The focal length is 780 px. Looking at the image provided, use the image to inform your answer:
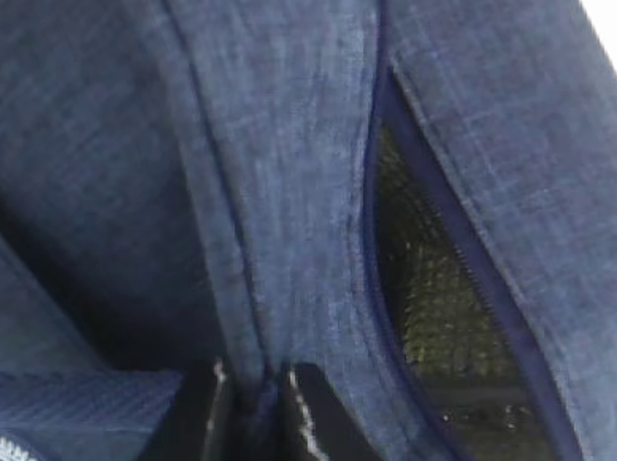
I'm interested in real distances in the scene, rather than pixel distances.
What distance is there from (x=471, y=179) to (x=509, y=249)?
0.01 metres

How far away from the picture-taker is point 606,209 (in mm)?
154

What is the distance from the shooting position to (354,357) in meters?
0.12

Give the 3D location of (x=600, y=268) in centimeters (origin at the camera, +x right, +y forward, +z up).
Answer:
(5.4, 15.2, -0.7)

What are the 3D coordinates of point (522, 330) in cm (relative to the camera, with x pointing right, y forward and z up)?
(3.8, 14.4, -1.8)

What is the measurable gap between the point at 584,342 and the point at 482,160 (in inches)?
1.50

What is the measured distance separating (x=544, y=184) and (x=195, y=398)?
8.0 cm

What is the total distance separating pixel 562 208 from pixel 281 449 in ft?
0.26

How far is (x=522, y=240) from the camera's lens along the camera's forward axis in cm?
14.5

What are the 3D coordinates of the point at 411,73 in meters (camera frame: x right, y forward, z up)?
(0.018, 0.140, 0.028)

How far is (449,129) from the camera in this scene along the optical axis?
0.14 meters

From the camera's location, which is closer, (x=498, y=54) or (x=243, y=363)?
(x=243, y=363)

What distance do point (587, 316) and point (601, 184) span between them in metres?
0.03

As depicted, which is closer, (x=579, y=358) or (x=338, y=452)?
(x=338, y=452)

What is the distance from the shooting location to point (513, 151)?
14.6 cm

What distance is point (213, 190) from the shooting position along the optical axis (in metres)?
0.10

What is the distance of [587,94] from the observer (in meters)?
0.15

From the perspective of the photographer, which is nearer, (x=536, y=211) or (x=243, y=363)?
(x=243, y=363)

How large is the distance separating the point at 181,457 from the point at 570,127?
100mm

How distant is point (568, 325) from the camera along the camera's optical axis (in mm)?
147

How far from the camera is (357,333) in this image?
121 millimetres
